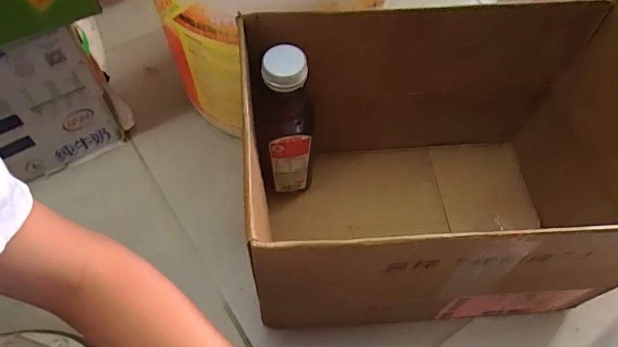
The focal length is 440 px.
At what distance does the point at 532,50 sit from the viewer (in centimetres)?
45.2

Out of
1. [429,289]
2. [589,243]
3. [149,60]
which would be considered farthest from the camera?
[149,60]

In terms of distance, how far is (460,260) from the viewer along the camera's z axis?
1.085ft

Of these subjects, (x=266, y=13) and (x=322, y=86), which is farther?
(x=322, y=86)

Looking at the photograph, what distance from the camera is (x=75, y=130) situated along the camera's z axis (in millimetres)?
534

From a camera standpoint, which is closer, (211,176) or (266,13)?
(266,13)

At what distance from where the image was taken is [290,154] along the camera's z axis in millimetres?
470

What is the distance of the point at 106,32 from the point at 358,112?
0.58 metres

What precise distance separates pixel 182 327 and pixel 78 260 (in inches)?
2.74

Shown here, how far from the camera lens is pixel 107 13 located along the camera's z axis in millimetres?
813

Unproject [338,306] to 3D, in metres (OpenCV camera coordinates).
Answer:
(0.027, 0.126, 0.422)

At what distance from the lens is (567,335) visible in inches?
19.39

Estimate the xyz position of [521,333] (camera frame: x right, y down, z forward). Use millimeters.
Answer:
(225, 171, 489)

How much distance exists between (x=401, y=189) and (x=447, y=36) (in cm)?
20.7

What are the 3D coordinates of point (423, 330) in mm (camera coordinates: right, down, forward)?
(121, 167, 481)

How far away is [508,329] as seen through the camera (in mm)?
490

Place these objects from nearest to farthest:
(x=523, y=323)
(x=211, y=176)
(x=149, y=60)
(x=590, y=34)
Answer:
(x=590, y=34), (x=523, y=323), (x=211, y=176), (x=149, y=60)

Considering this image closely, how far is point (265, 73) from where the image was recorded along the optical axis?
0.39 meters

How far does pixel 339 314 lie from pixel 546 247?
0.679ft

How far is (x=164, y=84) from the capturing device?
2.163 ft

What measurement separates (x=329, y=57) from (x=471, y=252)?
24.1 cm

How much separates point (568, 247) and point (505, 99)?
9.52 inches

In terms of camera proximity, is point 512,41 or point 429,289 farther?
point 512,41
